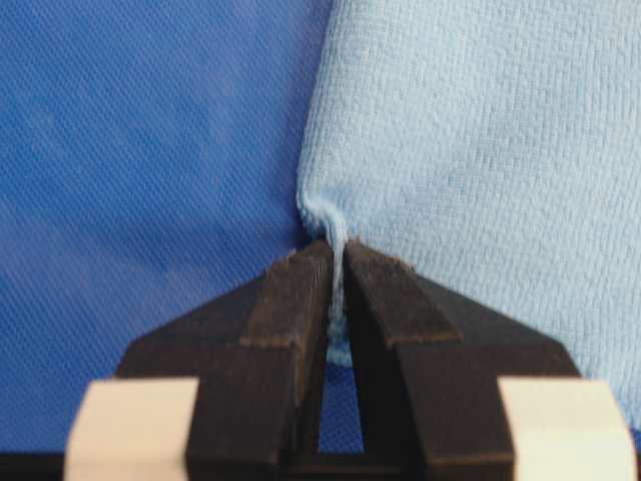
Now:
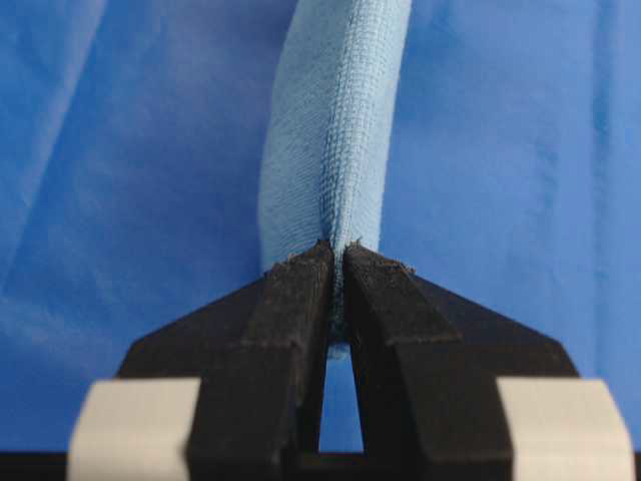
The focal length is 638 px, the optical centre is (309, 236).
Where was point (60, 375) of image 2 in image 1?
out of view
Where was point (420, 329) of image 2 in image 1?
on the gripper
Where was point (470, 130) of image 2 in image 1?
out of view
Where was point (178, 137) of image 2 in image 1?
out of view
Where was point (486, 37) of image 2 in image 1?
out of view
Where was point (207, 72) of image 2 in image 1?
out of view
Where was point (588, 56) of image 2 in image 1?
out of view
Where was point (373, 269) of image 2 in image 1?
on the gripper
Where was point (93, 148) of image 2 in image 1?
out of view
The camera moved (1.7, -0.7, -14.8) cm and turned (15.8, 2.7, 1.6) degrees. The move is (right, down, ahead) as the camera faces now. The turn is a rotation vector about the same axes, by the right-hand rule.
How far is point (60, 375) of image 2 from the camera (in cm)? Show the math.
Same point in image 1: out of view, so can't triangulate
Estimated depth ≈ 28.8 cm
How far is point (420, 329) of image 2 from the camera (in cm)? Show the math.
Same point in image 1: it moves with the camera, so can't triangulate
Estimated depth ≈ 8.9 cm
